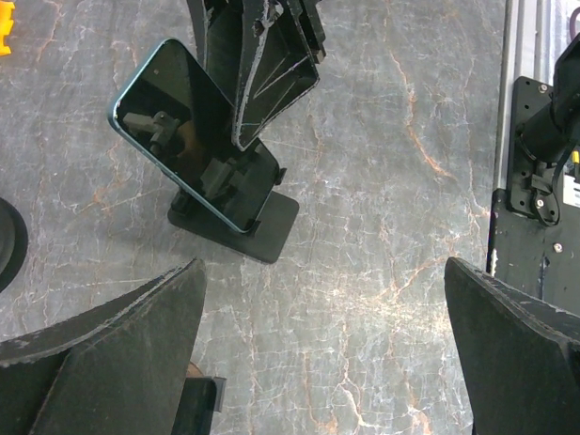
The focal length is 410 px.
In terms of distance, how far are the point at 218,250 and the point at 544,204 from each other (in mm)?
372

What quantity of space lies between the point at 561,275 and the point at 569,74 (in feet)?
0.71

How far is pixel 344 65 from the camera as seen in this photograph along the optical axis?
49.3 cm

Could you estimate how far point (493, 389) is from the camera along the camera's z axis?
100 millimetres

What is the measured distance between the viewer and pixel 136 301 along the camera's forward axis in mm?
105

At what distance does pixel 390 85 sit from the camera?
491mm

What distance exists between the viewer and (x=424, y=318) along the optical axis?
0.40 metres

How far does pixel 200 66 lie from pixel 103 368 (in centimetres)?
23.3

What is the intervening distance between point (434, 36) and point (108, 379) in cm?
56.9

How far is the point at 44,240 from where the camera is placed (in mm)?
390

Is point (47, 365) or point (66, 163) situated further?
point (66, 163)

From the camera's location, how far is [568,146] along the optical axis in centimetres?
42.1

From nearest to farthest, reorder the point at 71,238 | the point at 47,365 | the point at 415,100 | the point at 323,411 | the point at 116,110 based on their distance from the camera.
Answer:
1. the point at 47,365
2. the point at 116,110
3. the point at 323,411
4. the point at 71,238
5. the point at 415,100

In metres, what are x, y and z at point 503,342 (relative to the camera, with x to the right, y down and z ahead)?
(0.052, 0.030, 0.093)

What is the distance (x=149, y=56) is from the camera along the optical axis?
0.820 ft

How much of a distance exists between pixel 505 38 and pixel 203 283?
0.59 metres

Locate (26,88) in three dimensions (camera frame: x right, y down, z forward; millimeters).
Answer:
(-265, -131, 438)

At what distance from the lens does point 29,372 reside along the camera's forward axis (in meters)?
0.07

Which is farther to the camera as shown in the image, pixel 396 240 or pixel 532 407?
pixel 396 240

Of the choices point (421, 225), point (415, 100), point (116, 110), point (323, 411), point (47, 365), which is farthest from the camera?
point (415, 100)

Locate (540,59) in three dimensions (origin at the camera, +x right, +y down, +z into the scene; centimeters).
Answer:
(35.4, -22.3, 53.6)

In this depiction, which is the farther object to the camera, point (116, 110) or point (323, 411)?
point (323, 411)

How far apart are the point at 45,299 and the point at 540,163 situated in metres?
0.54
